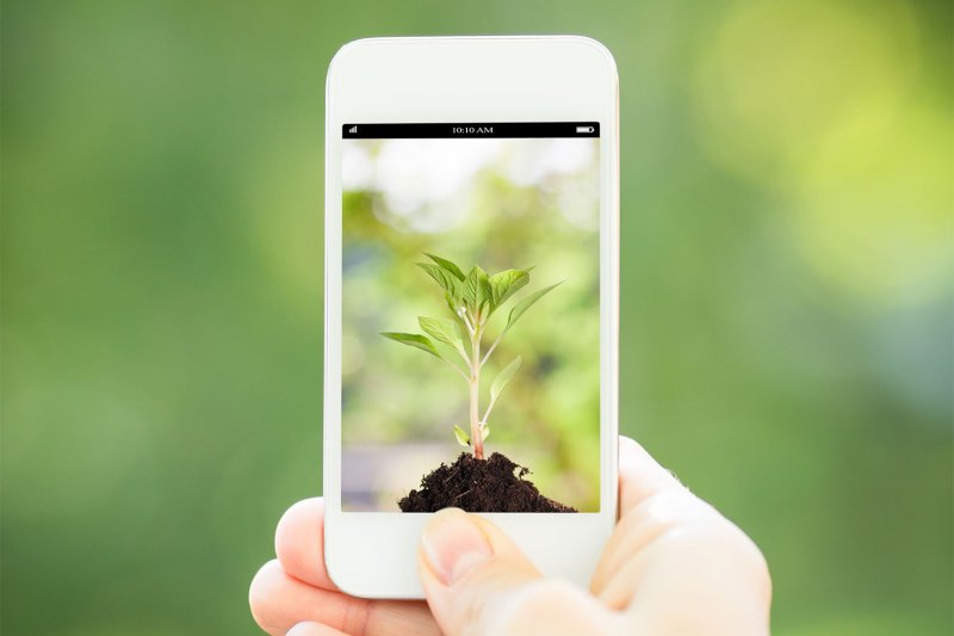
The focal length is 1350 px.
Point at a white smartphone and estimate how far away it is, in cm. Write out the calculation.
Pixel: (468, 298)
Opposite edges: (420, 594), (482, 41)
Size in pixels = sqrt((482 - 420)^2 + (594 - 41)^2) = 556 px
Actual size: about 11.4 cm
Depth = focal length * actual size / size in pixels = 1350 * 11.4 / 556 = 27.7 cm
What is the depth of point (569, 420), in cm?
27.5
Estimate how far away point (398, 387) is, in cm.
27.9
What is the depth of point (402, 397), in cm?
27.9
